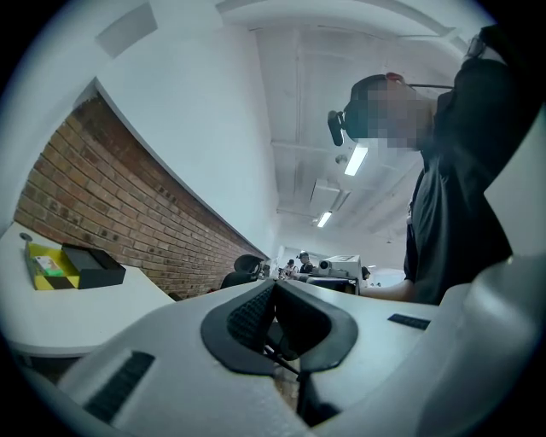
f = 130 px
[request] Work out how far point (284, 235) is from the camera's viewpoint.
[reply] About 497.5 cm.
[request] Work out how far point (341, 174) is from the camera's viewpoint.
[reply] About 258.6 cm.
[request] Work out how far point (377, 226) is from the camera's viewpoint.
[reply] About 393.8 cm.
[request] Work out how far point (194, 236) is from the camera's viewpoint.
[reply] About 115.0 cm.
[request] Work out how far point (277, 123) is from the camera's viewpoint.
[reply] About 190.5 cm.
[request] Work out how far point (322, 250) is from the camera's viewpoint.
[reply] About 445.3 cm.
